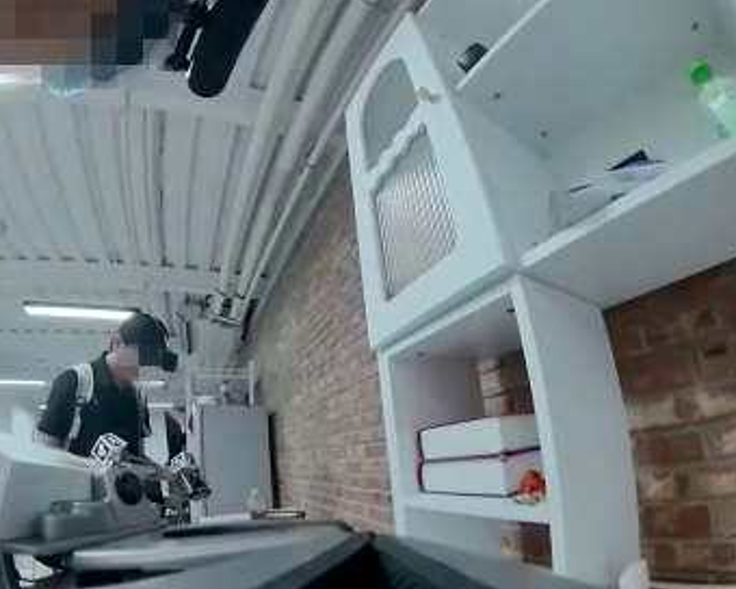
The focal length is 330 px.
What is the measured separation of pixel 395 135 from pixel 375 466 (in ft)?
3.31

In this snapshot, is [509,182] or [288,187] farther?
[288,187]

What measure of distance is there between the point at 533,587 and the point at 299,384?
6.329 ft

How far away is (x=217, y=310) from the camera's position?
310.2cm

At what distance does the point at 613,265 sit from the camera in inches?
13.01

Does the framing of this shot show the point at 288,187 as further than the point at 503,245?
Yes

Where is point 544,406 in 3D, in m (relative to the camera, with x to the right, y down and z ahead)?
(0.172, 0.101, 0.278)

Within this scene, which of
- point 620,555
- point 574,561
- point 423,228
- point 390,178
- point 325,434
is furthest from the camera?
point 325,434

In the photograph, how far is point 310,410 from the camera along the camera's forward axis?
5.477ft

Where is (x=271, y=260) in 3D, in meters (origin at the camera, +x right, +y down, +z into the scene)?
(-0.772, -0.284, 2.645)

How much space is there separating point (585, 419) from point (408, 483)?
0.936 feet

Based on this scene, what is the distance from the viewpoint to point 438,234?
45.6 cm

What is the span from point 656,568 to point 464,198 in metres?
0.64

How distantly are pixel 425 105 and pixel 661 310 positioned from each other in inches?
19.50

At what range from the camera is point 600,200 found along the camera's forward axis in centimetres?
26.8

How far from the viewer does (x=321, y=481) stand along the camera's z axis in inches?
56.85

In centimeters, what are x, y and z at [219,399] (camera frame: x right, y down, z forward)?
(-113.8, 75.8, 227.2)

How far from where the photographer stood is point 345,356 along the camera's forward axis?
4.545ft

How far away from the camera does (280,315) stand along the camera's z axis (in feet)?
7.92

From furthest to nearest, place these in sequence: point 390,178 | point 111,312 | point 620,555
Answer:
point 111,312 > point 390,178 > point 620,555

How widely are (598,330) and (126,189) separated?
274.2cm

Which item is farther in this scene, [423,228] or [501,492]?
[423,228]

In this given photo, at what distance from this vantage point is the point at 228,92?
158.5cm
